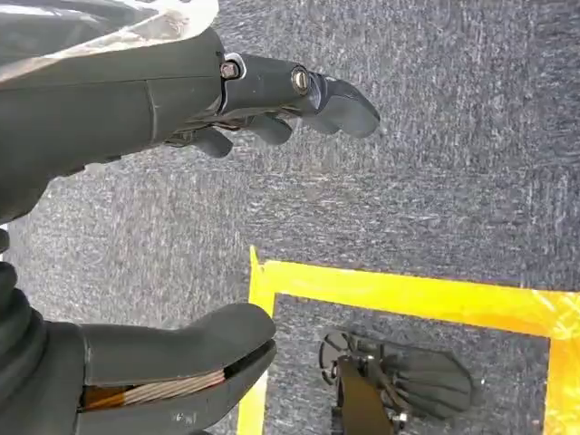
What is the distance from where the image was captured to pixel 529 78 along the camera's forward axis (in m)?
0.544

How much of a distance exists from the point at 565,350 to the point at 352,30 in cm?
59.2

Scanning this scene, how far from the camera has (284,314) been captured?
2.355ft

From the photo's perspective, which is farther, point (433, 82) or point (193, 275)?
point (193, 275)

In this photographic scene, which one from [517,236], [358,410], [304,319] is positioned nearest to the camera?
[358,410]

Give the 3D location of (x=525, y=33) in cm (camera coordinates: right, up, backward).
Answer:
(33.0, 25.8, -55.2)

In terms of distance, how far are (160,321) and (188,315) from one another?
91 mm

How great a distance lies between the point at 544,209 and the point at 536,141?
0.093 metres

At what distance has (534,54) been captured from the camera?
543mm

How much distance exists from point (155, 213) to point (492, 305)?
2.422ft

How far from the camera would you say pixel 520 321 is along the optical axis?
521 millimetres

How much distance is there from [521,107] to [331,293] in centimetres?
40.0

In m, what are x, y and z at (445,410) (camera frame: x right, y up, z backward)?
(0.218, -0.272, -0.546)

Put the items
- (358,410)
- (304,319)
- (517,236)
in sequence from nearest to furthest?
(358,410) < (517,236) < (304,319)

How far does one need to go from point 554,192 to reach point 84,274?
1.095m

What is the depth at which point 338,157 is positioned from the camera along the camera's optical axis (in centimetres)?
69.1

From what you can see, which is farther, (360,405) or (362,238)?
(362,238)

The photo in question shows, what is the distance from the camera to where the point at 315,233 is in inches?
27.62

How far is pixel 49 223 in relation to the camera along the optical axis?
1.205 m

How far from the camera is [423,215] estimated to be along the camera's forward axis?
1.977ft

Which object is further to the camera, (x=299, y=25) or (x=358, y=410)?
(x=299, y=25)

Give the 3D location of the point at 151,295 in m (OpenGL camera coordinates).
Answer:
(-0.330, -0.187, -0.913)

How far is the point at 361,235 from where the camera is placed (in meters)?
0.655
